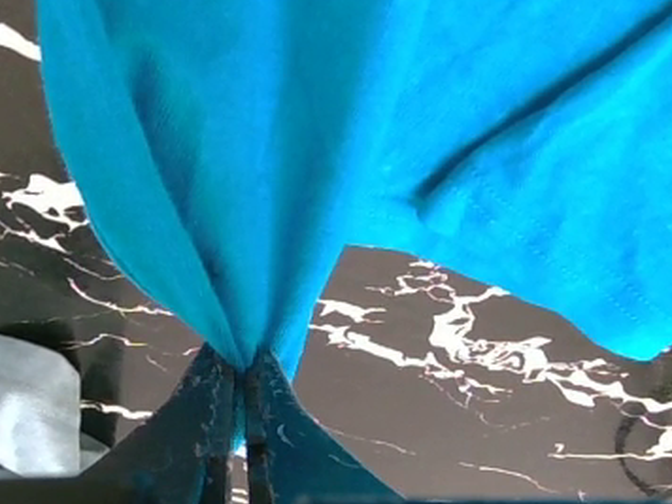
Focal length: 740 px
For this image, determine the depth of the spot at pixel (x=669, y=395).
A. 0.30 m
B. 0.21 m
A. 0.30 m
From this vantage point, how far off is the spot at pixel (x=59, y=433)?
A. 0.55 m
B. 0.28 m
B. 0.28 m
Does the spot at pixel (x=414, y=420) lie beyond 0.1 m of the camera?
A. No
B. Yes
B. Yes
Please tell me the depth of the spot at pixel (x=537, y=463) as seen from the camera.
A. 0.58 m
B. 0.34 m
B. 0.34 m
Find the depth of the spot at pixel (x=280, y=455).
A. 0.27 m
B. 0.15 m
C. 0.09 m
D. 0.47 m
C. 0.09 m
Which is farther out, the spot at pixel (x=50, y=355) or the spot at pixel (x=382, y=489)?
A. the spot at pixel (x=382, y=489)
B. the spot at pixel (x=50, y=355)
B. the spot at pixel (x=50, y=355)
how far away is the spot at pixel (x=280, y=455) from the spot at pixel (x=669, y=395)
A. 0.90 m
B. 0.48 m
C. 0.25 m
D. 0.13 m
C. 0.25 m
